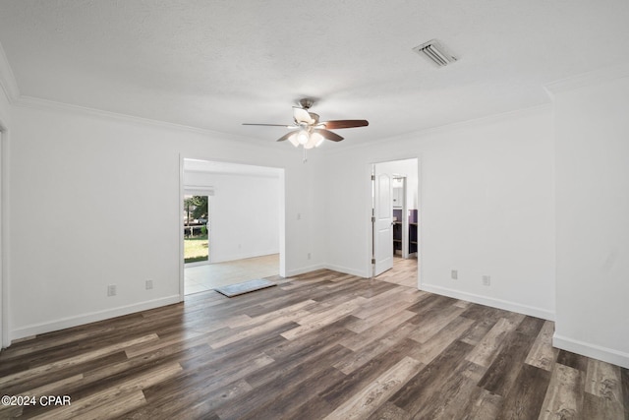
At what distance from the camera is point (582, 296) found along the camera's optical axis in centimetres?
255

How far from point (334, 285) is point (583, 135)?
12.1 feet

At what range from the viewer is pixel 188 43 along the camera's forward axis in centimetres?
193

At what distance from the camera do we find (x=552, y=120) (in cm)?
320

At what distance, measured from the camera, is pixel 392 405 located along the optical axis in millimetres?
1908

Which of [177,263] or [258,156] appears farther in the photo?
[258,156]

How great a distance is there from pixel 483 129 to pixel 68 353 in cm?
546

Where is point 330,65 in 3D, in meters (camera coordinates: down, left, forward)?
(-1.20, -0.13, 2.25)

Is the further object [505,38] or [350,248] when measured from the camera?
[350,248]

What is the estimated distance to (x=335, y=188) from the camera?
5.78 metres

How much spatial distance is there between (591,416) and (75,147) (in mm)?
5319

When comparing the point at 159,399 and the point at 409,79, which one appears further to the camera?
the point at 409,79

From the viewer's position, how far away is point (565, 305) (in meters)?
2.63

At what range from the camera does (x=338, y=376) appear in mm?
2240

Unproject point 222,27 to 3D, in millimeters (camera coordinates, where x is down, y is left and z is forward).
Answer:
(-1194, 600, 1766)

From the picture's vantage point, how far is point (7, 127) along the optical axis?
2752 mm

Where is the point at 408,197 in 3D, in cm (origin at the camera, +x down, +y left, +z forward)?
(-35, -260, 748)

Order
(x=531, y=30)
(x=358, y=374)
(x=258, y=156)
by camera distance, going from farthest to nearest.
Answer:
(x=258, y=156), (x=358, y=374), (x=531, y=30)

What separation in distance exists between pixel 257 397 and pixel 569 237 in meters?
3.16

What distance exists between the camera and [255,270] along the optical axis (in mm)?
6086

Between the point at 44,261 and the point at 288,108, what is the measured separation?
3.25 metres

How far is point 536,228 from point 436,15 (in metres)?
3.00

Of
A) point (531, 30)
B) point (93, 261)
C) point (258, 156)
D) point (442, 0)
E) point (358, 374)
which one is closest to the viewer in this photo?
point (442, 0)
